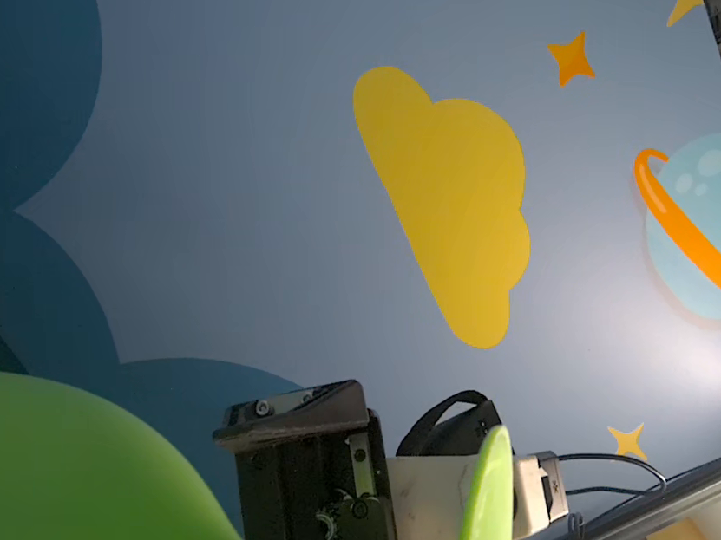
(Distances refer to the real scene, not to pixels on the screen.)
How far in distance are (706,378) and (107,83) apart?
0.86m

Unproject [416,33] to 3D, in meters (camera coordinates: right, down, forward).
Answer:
(0.072, -0.254, 0.730)

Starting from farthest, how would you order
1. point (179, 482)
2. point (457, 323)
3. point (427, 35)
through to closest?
1. point (457, 323)
2. point (427, 35)
3. point (179, 482)

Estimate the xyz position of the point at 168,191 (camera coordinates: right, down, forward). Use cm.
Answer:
(-23.3, -8.3, 78.7)

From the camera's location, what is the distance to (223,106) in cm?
76.4

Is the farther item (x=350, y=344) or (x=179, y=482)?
(x=350, y=344)

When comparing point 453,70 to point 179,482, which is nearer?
point 179,482

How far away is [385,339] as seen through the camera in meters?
0.80

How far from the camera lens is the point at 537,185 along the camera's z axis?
74.4 cm

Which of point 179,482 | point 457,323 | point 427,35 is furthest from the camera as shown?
point 457,323

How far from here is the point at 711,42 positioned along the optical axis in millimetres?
698

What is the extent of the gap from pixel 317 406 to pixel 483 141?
0.54 meters

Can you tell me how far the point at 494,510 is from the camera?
0.11 metres

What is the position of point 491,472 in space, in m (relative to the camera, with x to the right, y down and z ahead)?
(0.027, 0.039, 0.112)

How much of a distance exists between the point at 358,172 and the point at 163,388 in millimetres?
384

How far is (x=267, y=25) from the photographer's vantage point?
74.4 centimetres

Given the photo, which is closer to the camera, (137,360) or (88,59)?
(88,59)

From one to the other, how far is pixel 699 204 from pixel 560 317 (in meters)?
0.22

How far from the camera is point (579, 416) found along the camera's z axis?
2.594 ft

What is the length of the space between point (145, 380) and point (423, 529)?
64.2cm

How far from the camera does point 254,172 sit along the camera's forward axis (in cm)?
77.4

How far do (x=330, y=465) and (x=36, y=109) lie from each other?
67.0 cm

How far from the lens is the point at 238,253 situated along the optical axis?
31.23 inches
